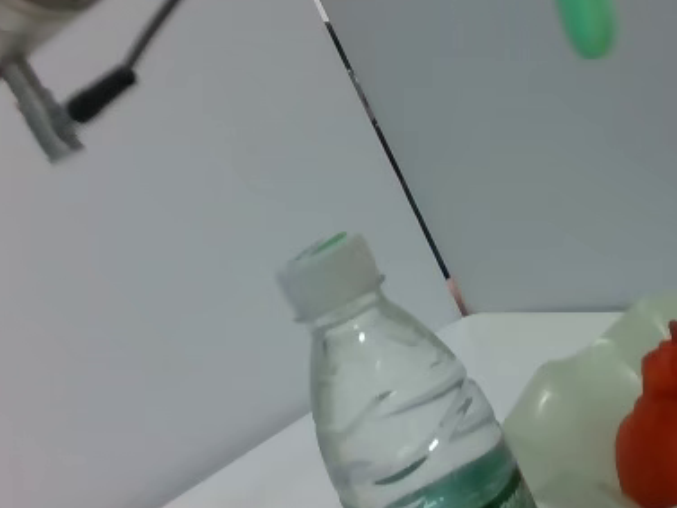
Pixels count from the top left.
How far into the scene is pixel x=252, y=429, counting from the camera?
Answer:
87.1 cm
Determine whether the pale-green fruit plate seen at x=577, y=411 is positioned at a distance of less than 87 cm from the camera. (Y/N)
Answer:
Y
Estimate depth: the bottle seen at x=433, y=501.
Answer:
35.1 cm
